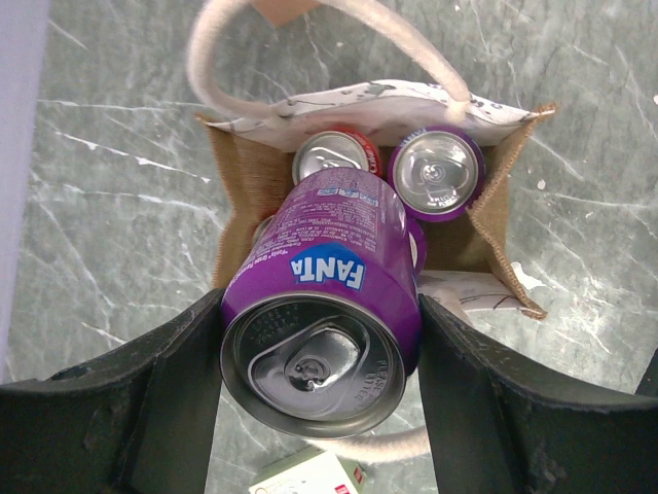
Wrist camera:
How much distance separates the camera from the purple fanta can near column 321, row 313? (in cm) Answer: About 10.9 centimetres
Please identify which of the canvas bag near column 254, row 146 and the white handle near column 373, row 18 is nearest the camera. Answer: The white handle
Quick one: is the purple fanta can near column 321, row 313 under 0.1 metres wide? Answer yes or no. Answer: Yes
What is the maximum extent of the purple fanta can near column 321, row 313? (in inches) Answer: About 4.0 inches
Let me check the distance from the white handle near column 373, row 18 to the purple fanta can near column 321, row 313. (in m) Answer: About 0.122 metres
